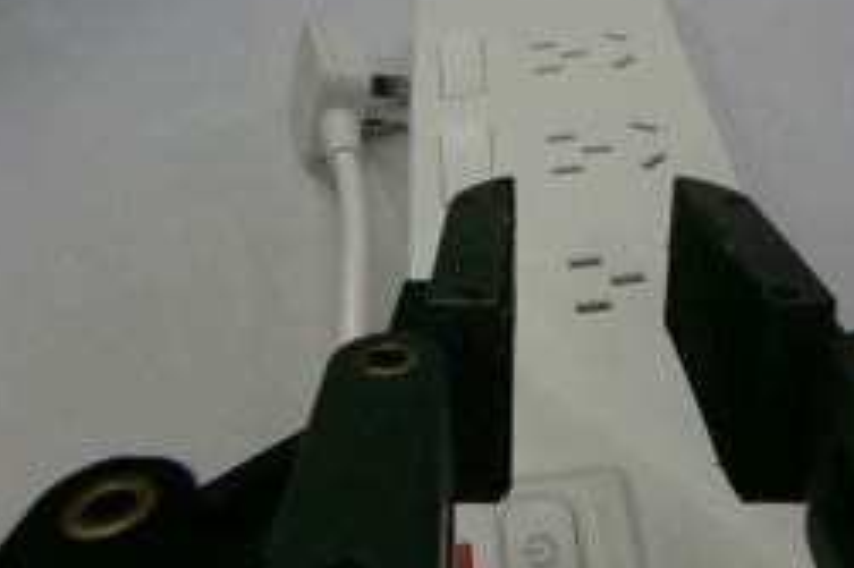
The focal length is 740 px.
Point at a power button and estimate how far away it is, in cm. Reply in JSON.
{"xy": [539, 522], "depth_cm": 13.1}
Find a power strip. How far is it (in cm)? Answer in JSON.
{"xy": [559, 103], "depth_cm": 21.3}
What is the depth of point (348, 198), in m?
0.198
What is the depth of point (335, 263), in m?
0.209
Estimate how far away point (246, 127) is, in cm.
25.4
